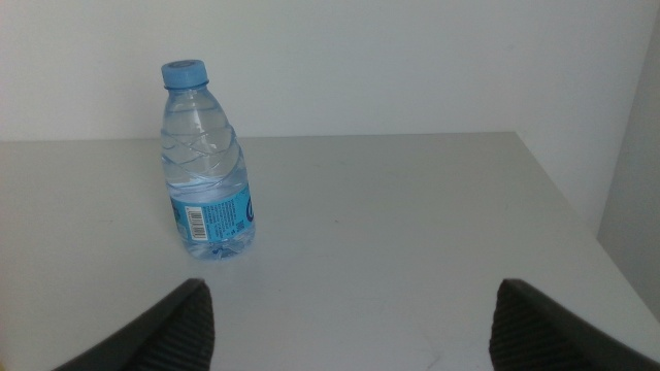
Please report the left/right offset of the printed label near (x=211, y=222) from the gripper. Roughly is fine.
10cm left
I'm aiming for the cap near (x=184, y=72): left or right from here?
Left
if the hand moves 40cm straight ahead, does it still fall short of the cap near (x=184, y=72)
No
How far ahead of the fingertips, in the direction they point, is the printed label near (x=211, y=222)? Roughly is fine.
Around 25cm
